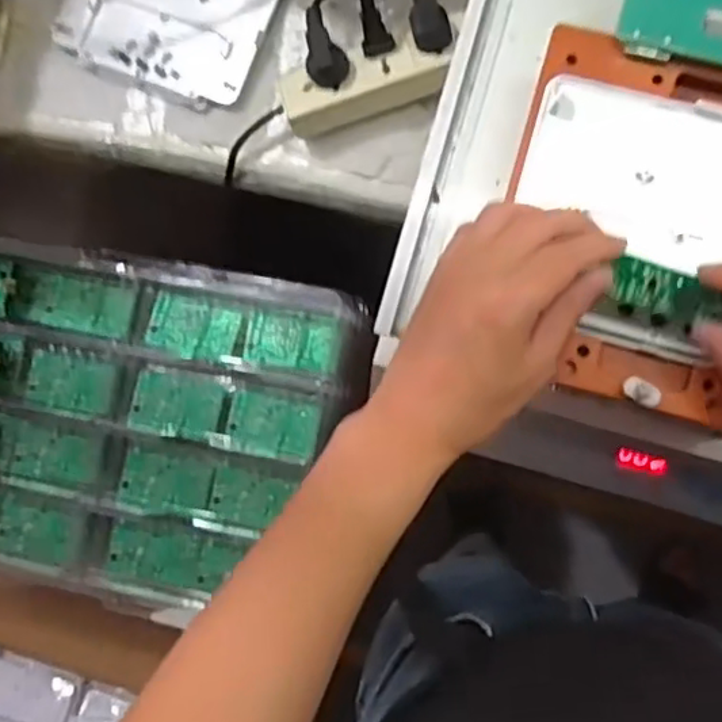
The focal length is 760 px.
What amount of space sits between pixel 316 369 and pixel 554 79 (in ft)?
1.50

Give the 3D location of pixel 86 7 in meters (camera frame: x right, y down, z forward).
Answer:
(-0.243, -0.316, 0.703)

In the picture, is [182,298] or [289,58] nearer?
[289,58]

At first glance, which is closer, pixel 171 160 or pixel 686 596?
pixel 171 160

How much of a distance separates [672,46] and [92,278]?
659 mm

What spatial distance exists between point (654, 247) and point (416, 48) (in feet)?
1.03

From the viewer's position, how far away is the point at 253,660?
13.01 inches

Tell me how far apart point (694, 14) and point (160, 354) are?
0.64 m

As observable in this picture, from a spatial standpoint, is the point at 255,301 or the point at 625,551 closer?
the point at 255,301

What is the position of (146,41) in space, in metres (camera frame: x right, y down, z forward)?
(-0.188, -0.284, 0.693)

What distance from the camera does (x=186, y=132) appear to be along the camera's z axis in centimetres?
69.3

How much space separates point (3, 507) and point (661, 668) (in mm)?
745

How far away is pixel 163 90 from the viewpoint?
27.47 inches

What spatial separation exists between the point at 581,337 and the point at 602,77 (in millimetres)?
149

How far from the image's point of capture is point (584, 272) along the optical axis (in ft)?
1.20

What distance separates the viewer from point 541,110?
42.3cm

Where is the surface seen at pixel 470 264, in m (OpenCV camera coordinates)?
(0.054, -0.047, 0.368)

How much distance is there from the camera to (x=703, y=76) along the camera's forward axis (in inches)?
16.05

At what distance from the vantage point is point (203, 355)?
842mm

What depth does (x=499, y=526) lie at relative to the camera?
3.964 ft

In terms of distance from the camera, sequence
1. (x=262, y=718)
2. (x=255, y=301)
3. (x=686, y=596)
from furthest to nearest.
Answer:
1. (x=686, y=596)
2. (x=255, y=301)
3. (x=262, y=718)

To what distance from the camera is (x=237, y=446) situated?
82.3 cm

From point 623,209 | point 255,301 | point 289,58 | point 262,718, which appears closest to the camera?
point 262,718
